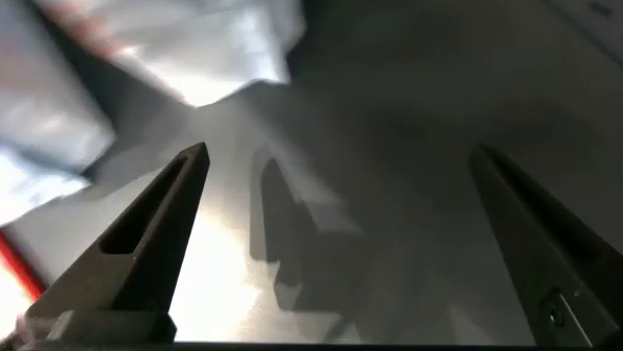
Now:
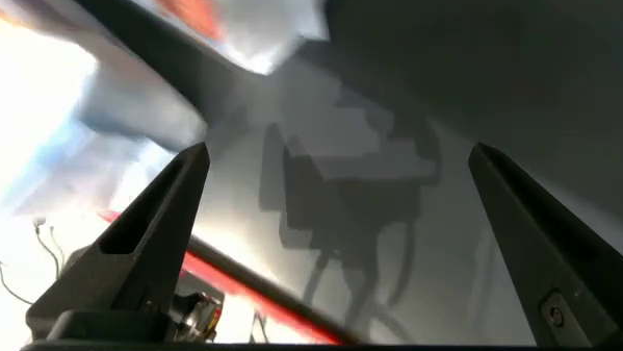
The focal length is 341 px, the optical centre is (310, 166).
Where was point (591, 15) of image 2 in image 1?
[592, 153]
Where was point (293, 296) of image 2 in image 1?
out of view
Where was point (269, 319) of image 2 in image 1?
out of view
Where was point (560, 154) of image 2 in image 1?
[510, 319]
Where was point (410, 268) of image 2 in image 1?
out of view
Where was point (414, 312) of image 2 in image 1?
out of view
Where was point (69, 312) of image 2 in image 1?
on the gripper
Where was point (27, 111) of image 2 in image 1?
out of view
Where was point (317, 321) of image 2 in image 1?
out of view
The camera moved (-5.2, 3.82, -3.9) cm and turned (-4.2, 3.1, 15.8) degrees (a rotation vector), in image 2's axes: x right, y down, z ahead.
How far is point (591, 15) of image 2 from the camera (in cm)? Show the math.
Same point in image 1: (592, 153)
Lens distortion: small
Without the rotation = (592, 153) rotated by (4.2, -3.1, -15.8) degrees = (549, 57)
Parallax in x = 549 − 591 = -42 px
Pixels from centre = 549 − 310 = 239 px
Depth = (focal length × move right − pixels from centre × move ahead) / parallax = (341 × (-5.2) − 239 × (-3.9)) / (-42) = (-1773.2 − (-932.1)) / (-42) = -841.1 / (-42) = 20.0 cm
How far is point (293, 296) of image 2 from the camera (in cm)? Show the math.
Same point in image 1: out of view, so can't triangulate
Depth by eye ≈ 20.2 cm
